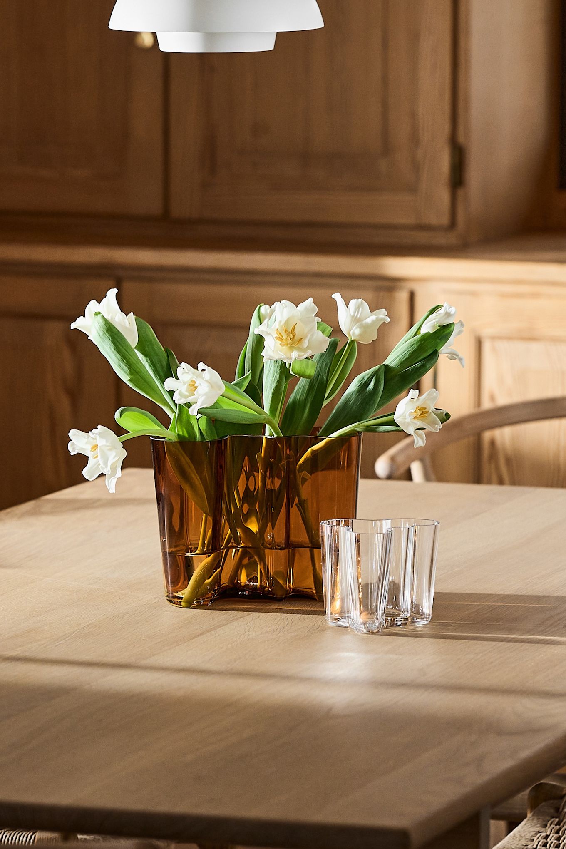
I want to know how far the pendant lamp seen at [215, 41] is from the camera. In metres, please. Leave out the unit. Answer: 1.97
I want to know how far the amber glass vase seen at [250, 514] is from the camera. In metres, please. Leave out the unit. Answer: 1.95
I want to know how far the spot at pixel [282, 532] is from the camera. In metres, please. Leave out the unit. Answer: 1.95
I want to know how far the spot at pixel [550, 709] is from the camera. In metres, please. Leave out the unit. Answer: 1.69
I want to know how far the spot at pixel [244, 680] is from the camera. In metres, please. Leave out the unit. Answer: 1.76
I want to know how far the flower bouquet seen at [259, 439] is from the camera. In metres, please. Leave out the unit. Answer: 1.94
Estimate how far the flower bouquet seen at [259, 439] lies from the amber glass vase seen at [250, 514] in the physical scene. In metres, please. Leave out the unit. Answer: 0.07
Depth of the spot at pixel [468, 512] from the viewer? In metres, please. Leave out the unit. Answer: 2.29
